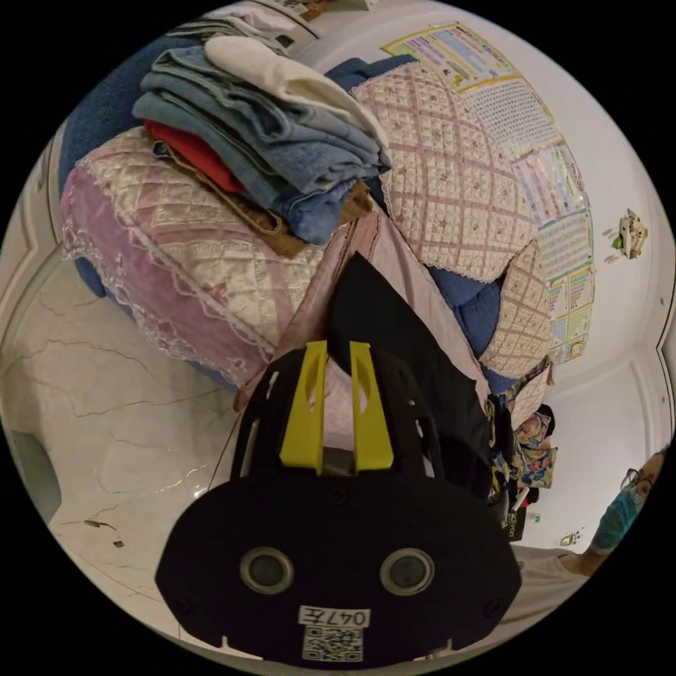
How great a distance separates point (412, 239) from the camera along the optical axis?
1095mm

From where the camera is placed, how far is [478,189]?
84.2 centimetres

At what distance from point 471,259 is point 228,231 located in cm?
144.8

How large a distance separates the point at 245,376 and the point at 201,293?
198 millimetres

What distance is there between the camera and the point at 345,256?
0.559 m

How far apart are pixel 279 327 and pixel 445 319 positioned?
1.169m

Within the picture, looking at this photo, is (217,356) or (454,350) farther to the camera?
(454,350)

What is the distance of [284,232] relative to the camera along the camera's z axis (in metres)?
0.366

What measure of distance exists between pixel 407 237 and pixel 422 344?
2.513 ft

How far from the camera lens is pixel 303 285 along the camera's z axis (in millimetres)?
433

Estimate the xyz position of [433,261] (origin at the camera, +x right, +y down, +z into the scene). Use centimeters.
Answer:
(61.7, -54.7, 116.6)

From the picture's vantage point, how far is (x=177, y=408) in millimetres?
872

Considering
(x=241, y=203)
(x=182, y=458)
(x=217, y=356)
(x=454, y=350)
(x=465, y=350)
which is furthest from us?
(x=465, y=350)

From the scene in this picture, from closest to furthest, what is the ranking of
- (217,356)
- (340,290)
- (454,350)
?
1. (217,356)
2. (340,290)
3. (454,350)

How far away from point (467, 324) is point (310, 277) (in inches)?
65.72

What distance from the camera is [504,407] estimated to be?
64.68 inches

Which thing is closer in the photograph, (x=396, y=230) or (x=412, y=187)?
(x=412, y=187)

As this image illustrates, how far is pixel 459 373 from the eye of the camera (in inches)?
41.67

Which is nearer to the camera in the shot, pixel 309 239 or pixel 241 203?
pixel 241 203

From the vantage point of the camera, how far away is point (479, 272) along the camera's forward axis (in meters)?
1.208

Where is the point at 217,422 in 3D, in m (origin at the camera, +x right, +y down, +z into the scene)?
(-0.746, 0.471, 1.015)

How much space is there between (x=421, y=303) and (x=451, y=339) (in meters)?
0.475

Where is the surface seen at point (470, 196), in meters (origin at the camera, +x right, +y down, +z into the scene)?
(0.816, -0.926, 0.878)
